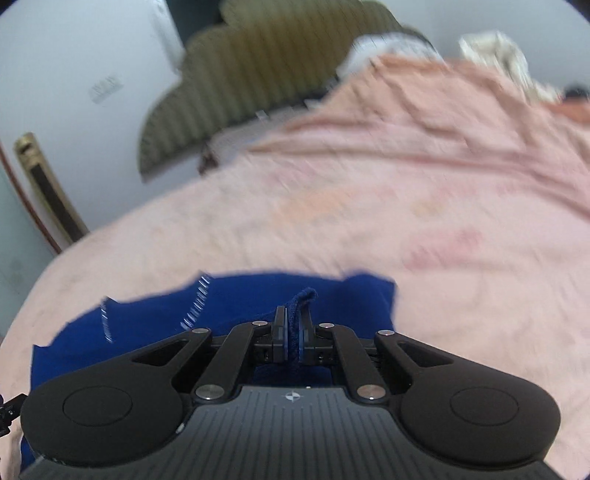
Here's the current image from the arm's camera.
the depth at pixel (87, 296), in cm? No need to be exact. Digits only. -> 38
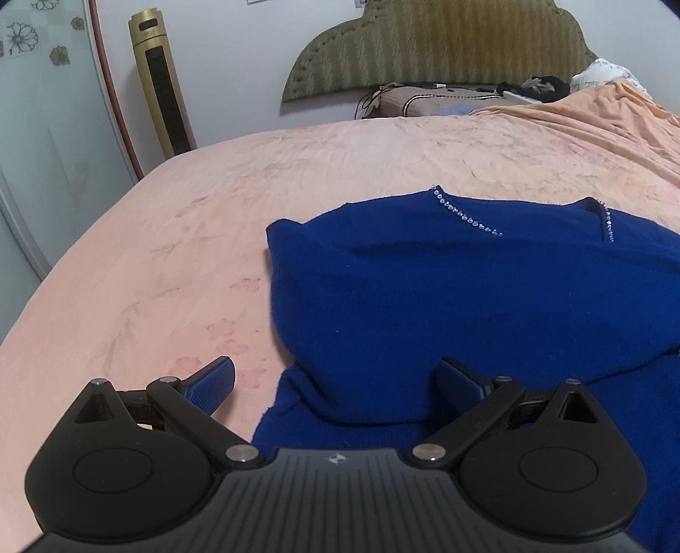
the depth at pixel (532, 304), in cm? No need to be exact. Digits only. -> 17
